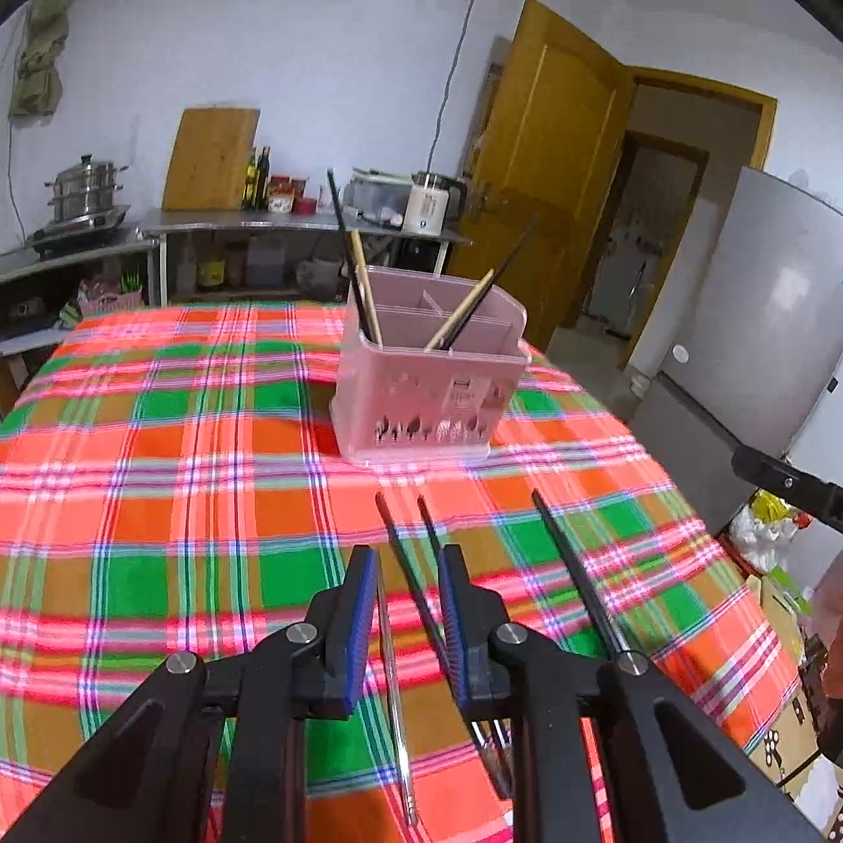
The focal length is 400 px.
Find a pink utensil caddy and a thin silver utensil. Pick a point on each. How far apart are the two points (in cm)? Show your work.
Pink utensil caddy: pixel (427, 389), depth ~ 30.8 cm
Thin silver utensil: pixel (393, 681), depth ~ 20.4 cm
Offset in the image plane ~ 18.3 cm
Depth offset = 30.8 - 20.4 = 10.4 cm
Distance = sqrt(offset in the image plane**2 + depth offset**2) = sqrt(18.3**2 + 10.4**2) = 21.0 cm
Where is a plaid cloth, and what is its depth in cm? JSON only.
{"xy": [155, 518], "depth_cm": 24.0}
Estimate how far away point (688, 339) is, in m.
0.958
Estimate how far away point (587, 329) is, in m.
3.432
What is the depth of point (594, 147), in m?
1.370
